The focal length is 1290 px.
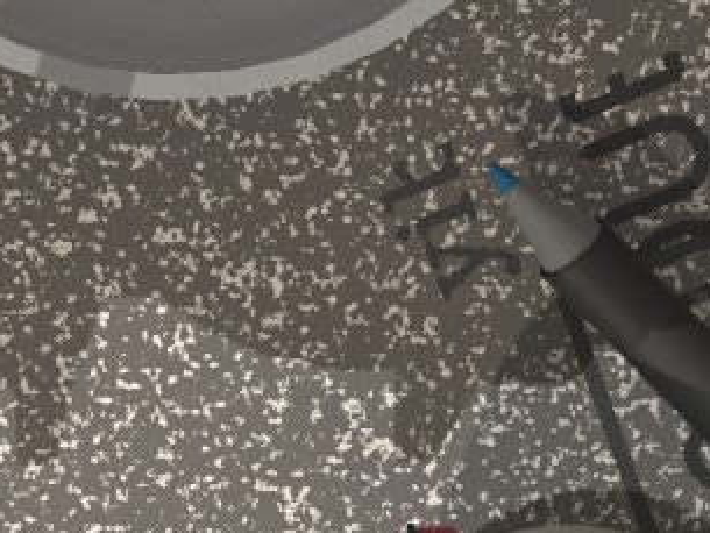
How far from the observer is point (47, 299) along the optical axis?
18.2 cm

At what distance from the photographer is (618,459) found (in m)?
0.199

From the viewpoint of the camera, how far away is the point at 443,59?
183mm

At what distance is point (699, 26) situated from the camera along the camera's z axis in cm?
18.7

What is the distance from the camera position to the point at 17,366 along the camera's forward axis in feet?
0.603

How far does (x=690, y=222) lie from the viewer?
19.3 cm

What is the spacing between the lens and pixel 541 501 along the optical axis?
0.199m

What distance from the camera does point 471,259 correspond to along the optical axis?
0.622 feet

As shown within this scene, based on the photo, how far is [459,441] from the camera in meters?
0.195
